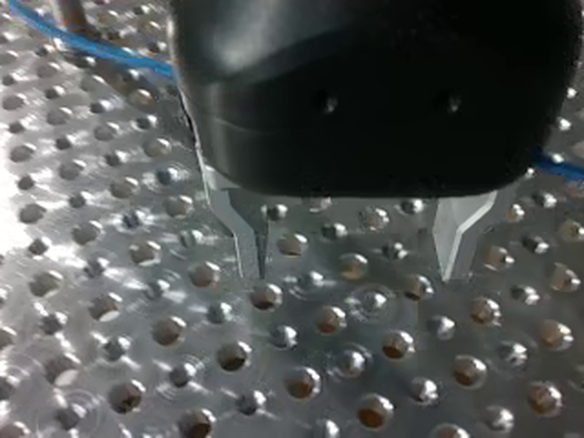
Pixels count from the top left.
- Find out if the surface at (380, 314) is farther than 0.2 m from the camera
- no
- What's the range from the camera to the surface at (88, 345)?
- 0.152 m
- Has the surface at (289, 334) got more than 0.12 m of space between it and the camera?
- yes
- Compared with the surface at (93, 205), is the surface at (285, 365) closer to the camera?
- yes
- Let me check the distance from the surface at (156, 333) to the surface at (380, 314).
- 0.063 m
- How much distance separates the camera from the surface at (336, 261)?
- 0.169 m
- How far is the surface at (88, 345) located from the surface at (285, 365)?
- 0.054 m
